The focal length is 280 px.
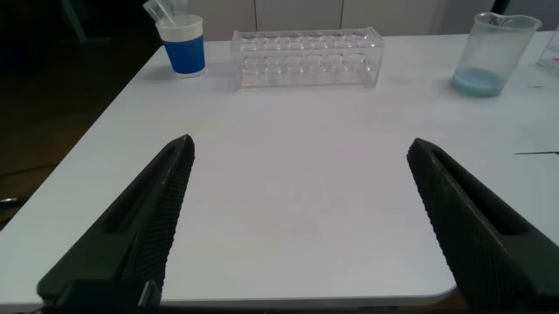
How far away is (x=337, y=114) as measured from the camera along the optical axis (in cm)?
40.8

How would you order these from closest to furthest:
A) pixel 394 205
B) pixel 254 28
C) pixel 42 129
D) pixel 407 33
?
pixel 394 205 < pixel 407 33 < pixel 254 28 < pixel 42 129

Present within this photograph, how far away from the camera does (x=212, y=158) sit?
34.2 centimetres

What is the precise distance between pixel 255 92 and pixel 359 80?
0.175 meters

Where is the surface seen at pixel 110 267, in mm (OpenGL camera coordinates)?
(-38, -26, -64)

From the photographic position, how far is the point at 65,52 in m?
2.733

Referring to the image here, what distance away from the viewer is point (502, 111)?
0.404m

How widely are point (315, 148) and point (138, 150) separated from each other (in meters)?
0.225

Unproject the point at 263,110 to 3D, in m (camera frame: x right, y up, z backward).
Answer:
(-0.017, 0.068, -0.422)

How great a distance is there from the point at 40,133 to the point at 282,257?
82.60 inches

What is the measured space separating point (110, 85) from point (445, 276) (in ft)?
8.265

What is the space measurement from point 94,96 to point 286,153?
223.1 cm

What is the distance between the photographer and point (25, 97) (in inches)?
82.83

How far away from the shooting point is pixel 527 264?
0.064 m

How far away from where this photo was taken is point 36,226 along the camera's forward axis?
27.5 cm

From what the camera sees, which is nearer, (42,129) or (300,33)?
(300,33)

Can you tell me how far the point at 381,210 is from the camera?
0.274m

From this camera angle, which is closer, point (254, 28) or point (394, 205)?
point (394, 205)

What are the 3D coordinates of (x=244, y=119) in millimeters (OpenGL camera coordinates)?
(-44, 52, -405)

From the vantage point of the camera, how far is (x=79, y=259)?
0.066 metres

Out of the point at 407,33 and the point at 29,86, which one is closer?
the point at 407,33

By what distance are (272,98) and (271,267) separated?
0.919ft

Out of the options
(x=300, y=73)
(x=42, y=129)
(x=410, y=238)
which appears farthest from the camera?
(x=42, y=129)
